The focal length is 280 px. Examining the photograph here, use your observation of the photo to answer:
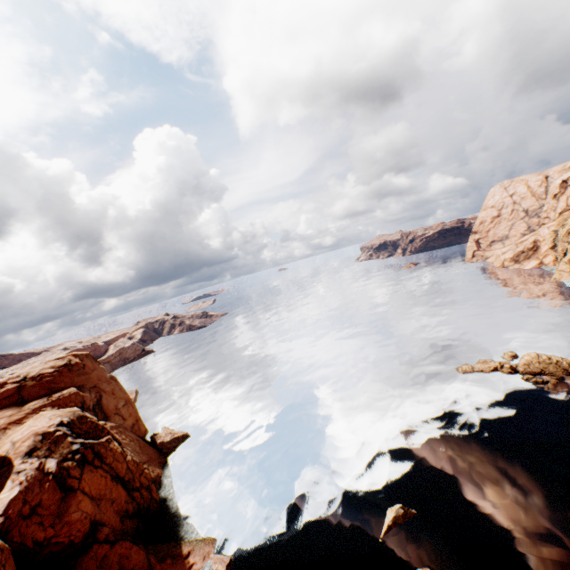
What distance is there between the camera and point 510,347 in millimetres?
47812

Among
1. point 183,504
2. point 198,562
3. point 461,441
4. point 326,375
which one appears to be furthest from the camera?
point 326,375

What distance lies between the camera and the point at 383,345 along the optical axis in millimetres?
63281

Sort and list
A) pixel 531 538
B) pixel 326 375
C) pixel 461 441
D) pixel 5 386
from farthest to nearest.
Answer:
pixel 326 375
pixel 5 386
pixel 461 441
pixel 531 538

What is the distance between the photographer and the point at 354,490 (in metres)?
30.1

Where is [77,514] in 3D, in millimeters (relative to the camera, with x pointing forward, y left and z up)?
(24625, 17969, -19815)

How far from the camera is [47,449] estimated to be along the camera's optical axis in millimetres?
27531

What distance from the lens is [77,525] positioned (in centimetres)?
2406

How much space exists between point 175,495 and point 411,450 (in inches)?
1184

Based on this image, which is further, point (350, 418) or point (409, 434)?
point (350, 418)

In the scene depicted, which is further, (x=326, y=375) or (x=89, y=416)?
(x=326, y=375)

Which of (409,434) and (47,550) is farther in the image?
(409,434)

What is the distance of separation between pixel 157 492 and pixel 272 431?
16.7 metres

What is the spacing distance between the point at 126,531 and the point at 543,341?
63264mm

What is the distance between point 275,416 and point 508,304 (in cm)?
5836

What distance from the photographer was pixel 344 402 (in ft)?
152

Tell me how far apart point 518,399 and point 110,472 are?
160ft

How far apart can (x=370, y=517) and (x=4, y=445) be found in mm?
36921

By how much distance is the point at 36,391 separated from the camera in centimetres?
4209

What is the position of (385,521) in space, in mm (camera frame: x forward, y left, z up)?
(26047, -9157, -21611)

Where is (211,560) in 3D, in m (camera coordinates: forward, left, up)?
(27.12, 6.99, -26.23)

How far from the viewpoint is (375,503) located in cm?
2805

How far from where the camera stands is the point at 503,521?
23.4 meters
